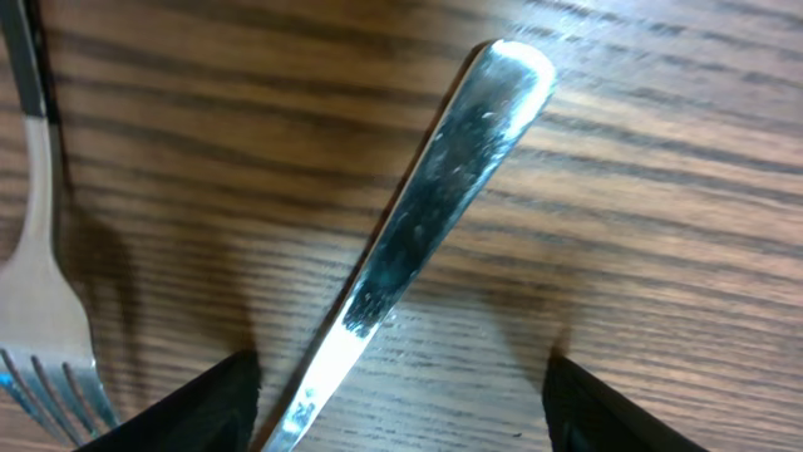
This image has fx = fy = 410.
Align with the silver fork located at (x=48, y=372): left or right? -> left
